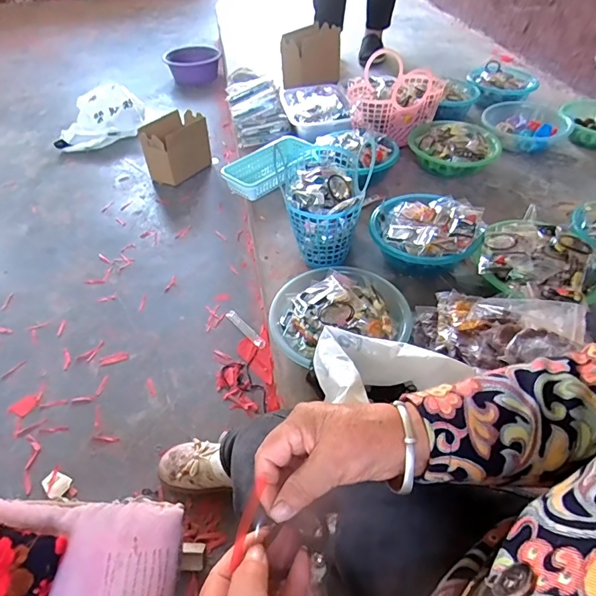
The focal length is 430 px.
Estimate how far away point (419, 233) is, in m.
0.86
